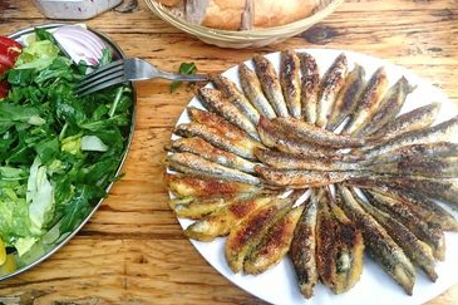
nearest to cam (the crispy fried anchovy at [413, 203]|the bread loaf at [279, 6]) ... the crispy fried anchovy
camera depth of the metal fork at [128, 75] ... 0.718m
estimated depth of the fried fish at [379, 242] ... 0.579m
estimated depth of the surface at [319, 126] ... 0.679m
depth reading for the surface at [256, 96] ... 0.696m
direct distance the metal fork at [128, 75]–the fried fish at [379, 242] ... 0.312m
